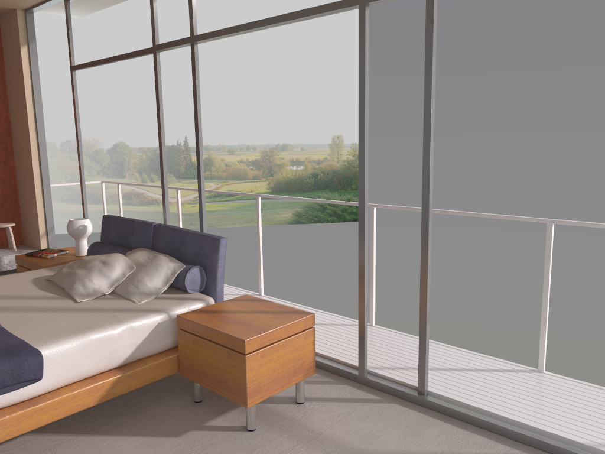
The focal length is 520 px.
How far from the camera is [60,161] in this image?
2242 cm

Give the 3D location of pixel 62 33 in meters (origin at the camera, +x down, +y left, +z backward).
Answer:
(-7.97, 9.90, -21.64)

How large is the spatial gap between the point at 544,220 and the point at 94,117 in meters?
22.2

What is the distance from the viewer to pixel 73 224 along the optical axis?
476cm

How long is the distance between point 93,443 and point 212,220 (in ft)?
69.4

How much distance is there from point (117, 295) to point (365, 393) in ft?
5.86

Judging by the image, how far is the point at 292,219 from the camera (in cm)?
2424

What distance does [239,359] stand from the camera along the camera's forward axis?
2.81 metres

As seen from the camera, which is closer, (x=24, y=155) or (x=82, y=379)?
(x=82, y=379)

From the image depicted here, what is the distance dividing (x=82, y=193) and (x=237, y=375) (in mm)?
3940

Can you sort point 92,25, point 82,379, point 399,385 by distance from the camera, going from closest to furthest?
point 82,379 < point 399,385 < point 92,25

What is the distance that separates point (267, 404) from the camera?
3224 mm

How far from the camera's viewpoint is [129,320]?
10.1 feet

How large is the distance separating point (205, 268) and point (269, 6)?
69.9ft

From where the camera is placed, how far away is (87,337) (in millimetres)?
2874

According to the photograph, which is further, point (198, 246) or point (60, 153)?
point (60, 153)

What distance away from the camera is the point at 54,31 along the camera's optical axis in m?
21.6

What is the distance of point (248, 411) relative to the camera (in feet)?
9.52

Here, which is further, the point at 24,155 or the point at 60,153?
the point at 60,153

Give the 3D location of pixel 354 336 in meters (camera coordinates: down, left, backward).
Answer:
(0.85, -0.40, -4.10)

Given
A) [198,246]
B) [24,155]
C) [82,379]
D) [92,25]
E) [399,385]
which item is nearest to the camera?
[82,379]

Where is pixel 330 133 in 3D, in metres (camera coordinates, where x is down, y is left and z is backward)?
(-4.26, -1.28, -23.84)

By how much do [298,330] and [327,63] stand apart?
2175 centimetres
